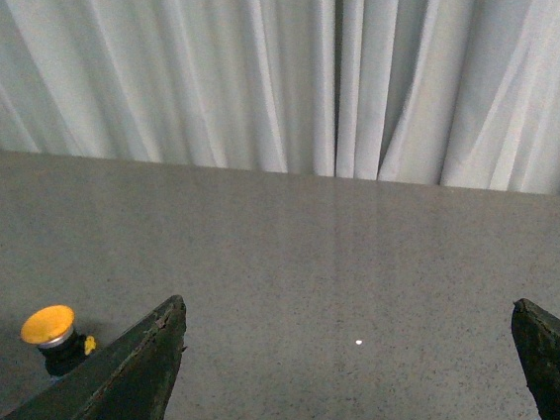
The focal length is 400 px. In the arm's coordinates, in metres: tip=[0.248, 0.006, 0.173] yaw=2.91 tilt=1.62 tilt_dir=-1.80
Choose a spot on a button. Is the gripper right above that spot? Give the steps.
Button: pixel (50, 336)
Where the gripper would land: below the picture
Offset right in the picture ≈ -0.225 m
Offset up in the picture ≈ 0.153 m
Picture right, in the arm's axes = (cos(yaw), sin(yaw)) = (cos(2.91), sin(2.91)) = (-0.973, 0.230)
Picture up, in the arm's axes = (-sin(yaw), cos(yaw)) = (-0.230, -0.973)
Move = offset right × picture right + offset up × picture up = -0.225 × (-0.973, 0.230) + 0.153 × (-0.230, -0.973) = (0.184, -0.201) m
Target = tip + move = (0.248, 0.006) + (0.184, -0.201) = (0.432, -0.195) m
Distance to move = √(0.184² + (-0.201)²) = 0.273 m
Lined up (within 0.02 m)? 0.273 ≥ 0.02, so no
